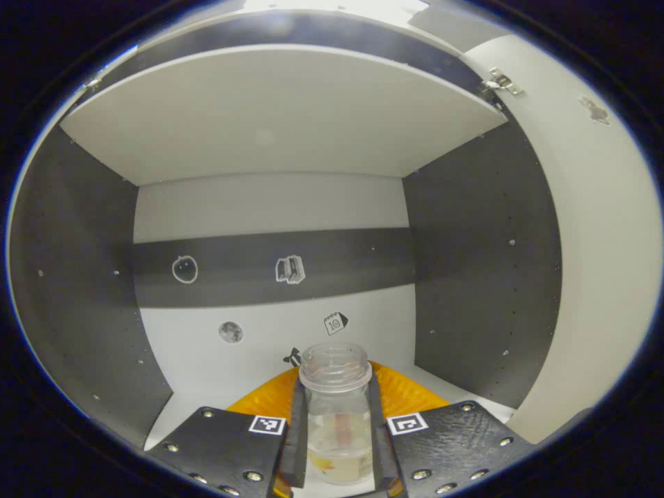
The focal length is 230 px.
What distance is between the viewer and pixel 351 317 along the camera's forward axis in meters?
0.351

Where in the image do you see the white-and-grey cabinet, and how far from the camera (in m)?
[273,207], 0.330 m

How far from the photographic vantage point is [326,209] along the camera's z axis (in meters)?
0.355

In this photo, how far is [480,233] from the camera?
0.829ft

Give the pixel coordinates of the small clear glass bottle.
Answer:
(337, 422)

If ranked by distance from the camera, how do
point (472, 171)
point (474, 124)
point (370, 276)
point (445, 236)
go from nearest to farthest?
point (474, 124)
point (472, 171)
point (445, 236)
point (370, 276)

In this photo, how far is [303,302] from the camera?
33.0 cm

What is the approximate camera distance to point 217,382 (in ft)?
0.885

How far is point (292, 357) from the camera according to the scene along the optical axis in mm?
314

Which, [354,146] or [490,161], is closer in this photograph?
[490,161]

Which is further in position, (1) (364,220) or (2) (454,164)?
(1) (364,220)

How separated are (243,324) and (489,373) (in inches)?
15.08

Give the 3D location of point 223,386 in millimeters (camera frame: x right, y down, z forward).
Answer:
(-182, 263, 272)

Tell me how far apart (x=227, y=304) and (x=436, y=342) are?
1.191 ft

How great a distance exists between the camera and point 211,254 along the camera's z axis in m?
0.294

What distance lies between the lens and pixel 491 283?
23.6 cm

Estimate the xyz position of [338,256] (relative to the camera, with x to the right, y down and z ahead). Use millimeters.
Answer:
(11, 13, 354)

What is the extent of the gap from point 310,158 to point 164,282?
12.31 inches

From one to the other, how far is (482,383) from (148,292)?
54.7 cm
